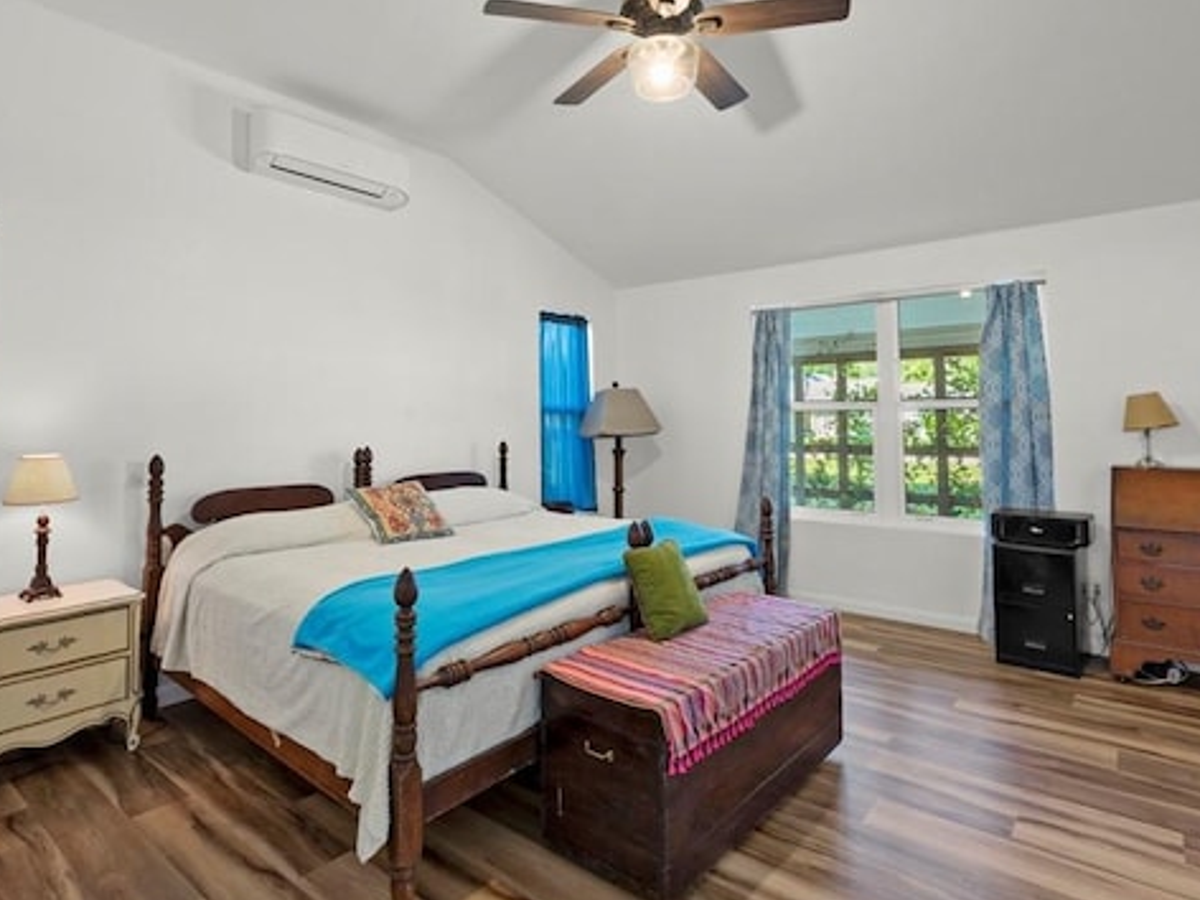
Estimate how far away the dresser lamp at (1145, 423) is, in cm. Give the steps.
Endpoints: (1150, 391), (1150, 467)
Actual size ~ 38.4 cm
Size in pixels = 467 - 391 = 76 px
Focal length ~ 700 px
Depth = focal length * actual size / size in pixels = 700 * 38.4 / 76 = 353.7 cm
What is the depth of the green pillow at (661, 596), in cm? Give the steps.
Endpoints: (652, 542), (679, 635)
Actual size ~ 34.5 cm
Size in pixels = sqrt((679 - 652)**2 + (635 - 542)**2) = 97 px
Depth = focal length * actual size / size in pixels = 700 * 34.5 / 97 = 249.0 cm
